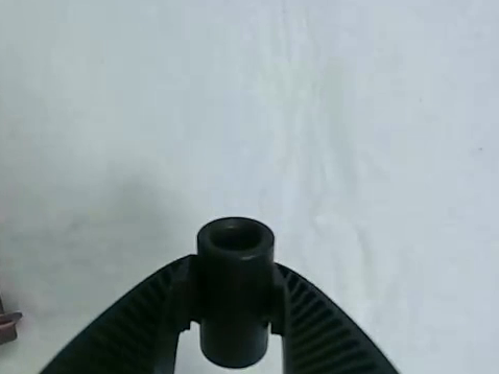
- I'm curious how wide the black sleeve is. In cm, please.
- Measured across, the black sleeve comes to 2.2 centimeters.
- Estimate, in the real 3D scene, the distance from the worktop seen at column 376, row 113 to the black sleeve seen at column 236, row 311. In cm, please.
- The vector from the worktop to the black sleeve has a length of 10.1 centimeters.
- Next: overall length of the black sleeve. In cm, please.
- Physically, the black sleeve is about 4.3 centimeters in length.
- Quick one: depth of the worktop? In cm, please.
- The camera sees the worktop at a depth of 18.2 centimeters.
